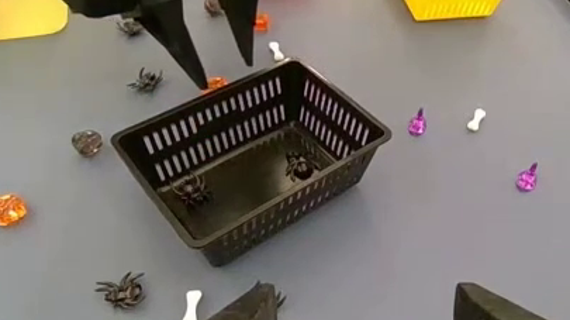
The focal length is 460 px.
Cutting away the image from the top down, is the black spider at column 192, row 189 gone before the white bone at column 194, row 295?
yes
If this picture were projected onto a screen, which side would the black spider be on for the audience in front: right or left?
left
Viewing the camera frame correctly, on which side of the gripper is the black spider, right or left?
left
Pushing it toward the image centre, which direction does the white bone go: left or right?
right
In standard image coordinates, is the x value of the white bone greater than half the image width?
no
